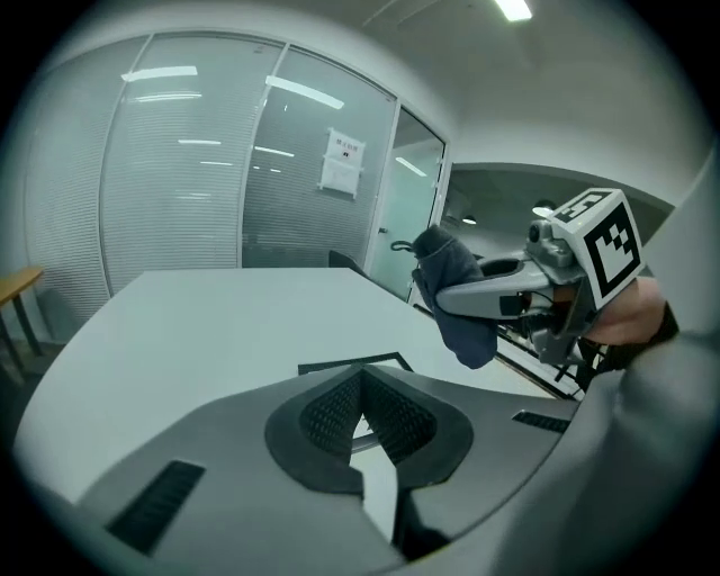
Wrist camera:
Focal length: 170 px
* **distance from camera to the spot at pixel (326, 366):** 28 centimeters
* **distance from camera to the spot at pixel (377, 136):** 126 centimeters
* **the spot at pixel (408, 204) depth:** 231 centimeters
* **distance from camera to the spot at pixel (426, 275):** 15 centimeters
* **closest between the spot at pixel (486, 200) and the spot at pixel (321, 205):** the spot at pixel (321, 205)
